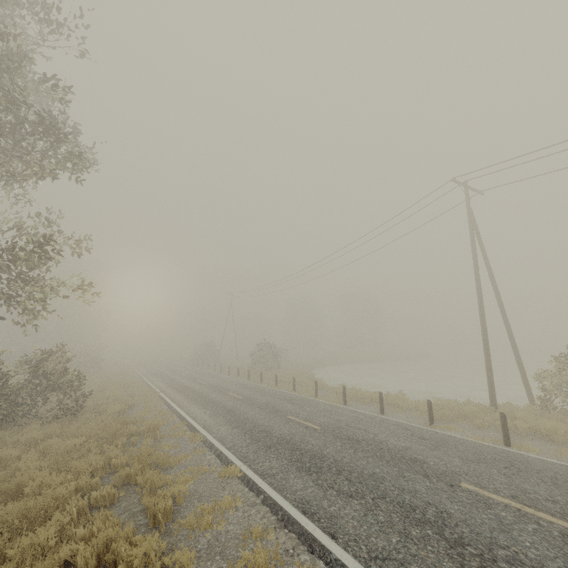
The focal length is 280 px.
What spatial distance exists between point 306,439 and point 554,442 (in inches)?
331

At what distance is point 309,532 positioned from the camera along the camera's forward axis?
5.22 m

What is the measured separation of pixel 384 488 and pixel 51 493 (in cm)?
731

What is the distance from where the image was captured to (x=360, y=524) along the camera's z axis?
5305 millimetres

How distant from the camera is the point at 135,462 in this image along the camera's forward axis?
7863mm

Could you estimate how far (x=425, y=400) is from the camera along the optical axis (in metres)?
15.2

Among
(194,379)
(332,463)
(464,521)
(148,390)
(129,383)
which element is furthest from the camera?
(194,379)

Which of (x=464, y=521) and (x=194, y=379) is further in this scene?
(x=194, y=379)

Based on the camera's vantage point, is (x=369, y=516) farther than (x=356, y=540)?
Yes

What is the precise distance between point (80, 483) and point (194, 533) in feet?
12.6

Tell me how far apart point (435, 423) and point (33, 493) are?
13.4m

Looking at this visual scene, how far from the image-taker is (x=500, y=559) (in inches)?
170

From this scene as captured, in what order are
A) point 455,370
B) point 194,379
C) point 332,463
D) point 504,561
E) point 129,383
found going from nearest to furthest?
1. point 504,561
2. point 332,463
3. point 129,383
4. point 194,379
5. point 455,370

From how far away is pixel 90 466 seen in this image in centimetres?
848

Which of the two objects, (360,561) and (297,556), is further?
(297,556)

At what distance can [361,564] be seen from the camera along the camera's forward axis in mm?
4418

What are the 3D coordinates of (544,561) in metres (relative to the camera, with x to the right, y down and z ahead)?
(3.89, 4.15, 4.25)

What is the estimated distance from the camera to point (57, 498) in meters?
6.45

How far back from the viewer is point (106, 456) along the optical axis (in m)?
8.42

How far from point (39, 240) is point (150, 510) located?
7.20m
